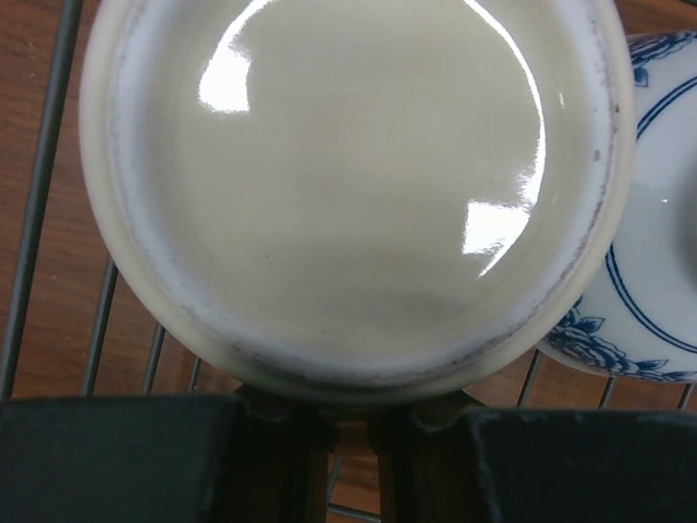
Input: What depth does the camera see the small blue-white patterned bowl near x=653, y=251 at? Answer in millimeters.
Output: Around 101 mm.
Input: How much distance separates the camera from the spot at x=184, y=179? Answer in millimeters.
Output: Around 81 mm.
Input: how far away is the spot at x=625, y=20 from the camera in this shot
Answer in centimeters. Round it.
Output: Around 17 cm.
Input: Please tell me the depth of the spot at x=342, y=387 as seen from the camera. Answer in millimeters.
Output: Around 81 mm.
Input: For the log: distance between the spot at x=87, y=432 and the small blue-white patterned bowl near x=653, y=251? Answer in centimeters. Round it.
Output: Around 12 cm.
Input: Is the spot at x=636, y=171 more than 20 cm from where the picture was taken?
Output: No.
